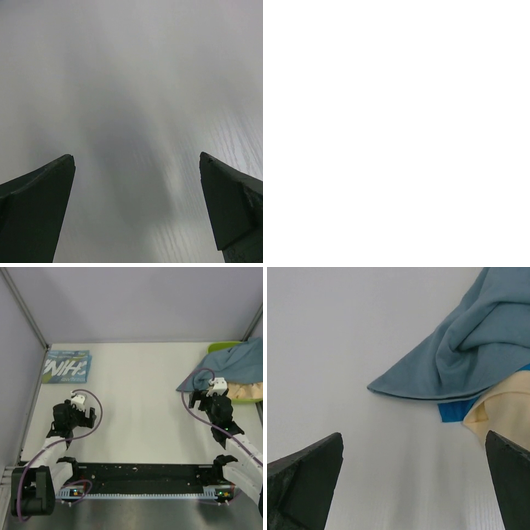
the bright blue scrap located at 458,410 lateral offset from jaws - right: 0.048 m
the bright blue scrap located at 458,410 forward separation from the gripper tips along the approach axis - 0.096 m
